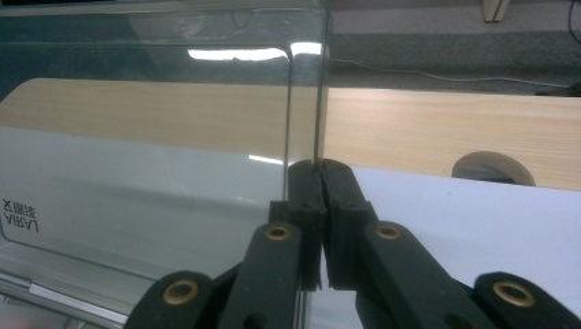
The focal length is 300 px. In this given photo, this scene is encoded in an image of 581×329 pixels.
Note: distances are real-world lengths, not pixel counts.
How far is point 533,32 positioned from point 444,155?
55.47 inches

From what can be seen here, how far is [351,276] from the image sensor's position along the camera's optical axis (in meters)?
0.078

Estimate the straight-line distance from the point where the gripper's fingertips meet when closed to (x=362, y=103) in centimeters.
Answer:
17.2

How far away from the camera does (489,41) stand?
1.213 meters

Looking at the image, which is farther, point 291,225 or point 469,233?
point 469,233

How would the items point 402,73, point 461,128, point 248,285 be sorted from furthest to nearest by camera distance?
point 402,73 > point 461,128 > point 248,285

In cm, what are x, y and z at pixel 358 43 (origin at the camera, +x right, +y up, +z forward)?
(31.1, 55.4, 135.9)

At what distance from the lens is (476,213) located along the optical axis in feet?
0.564

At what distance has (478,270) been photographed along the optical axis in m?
0.155

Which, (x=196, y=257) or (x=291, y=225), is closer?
(x=291, y=225)

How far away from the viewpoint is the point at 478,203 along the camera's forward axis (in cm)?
17.4

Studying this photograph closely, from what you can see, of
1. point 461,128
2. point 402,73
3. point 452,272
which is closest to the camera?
point 452,272

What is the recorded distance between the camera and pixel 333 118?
26.0cm

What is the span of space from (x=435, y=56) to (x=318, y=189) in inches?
53.26

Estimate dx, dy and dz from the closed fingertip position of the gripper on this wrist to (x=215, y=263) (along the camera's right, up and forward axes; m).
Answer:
(-0.053, -0.053, 0.066)

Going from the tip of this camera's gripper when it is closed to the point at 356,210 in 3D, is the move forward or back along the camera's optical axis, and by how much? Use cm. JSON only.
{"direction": "back", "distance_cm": 3.6}

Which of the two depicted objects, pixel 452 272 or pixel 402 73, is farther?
pixel 402 73

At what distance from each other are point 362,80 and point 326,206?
1.221 m

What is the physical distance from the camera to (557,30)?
3.851ft

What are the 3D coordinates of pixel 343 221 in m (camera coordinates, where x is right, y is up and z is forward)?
(0.014, -0.015, 0.077)

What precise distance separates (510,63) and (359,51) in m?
0.578

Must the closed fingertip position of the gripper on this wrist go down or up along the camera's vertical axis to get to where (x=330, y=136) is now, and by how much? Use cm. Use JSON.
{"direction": "up", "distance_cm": 3.0}

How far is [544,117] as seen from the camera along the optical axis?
0.724 feet

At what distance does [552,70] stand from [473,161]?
123.3 cm

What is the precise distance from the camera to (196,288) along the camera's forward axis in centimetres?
5.6

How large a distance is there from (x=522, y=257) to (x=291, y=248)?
15.4cm

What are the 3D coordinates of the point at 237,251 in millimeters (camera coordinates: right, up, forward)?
(-32, -53, 182)
